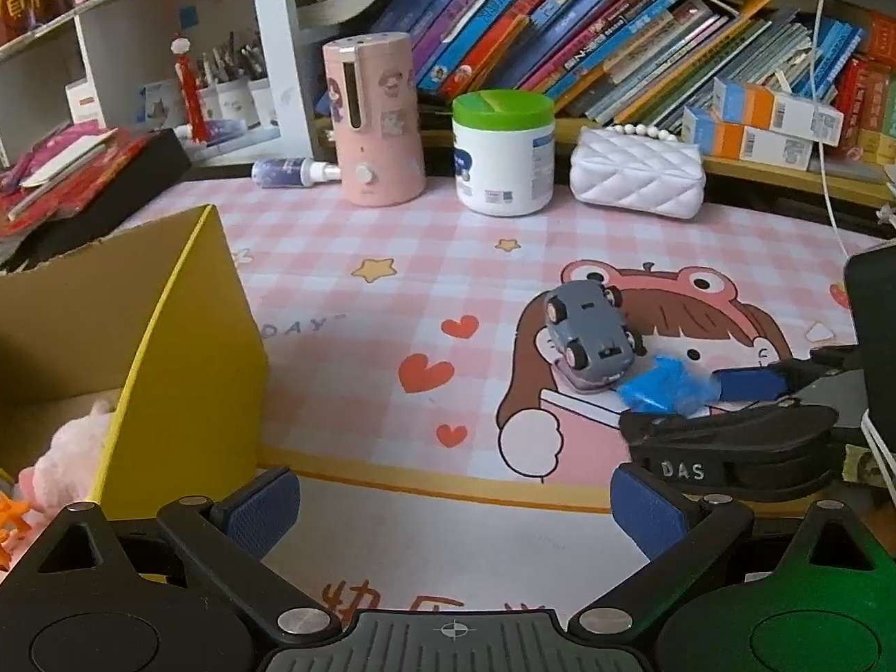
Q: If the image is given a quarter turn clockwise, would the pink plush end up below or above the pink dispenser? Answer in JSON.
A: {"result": "above"}
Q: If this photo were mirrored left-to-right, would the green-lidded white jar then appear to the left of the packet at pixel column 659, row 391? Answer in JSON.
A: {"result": "no"}
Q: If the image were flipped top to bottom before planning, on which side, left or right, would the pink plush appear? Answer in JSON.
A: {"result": "left"}
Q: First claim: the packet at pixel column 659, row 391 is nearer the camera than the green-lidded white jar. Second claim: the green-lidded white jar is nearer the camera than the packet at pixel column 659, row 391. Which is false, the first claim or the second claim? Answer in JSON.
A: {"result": "the second claim"}
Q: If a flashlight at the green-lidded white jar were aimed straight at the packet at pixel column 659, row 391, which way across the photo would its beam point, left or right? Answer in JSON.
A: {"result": "right"}
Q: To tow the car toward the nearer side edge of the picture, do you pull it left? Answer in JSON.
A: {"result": "no"}
